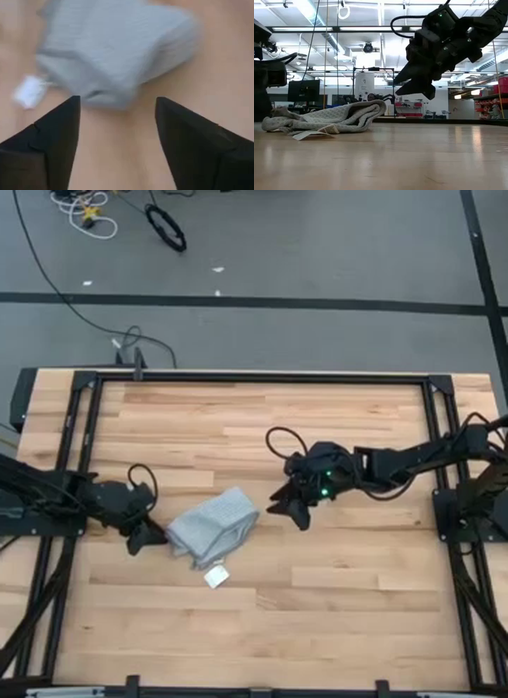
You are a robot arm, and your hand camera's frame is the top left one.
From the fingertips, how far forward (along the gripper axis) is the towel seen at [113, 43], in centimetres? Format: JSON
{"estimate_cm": 8.7}
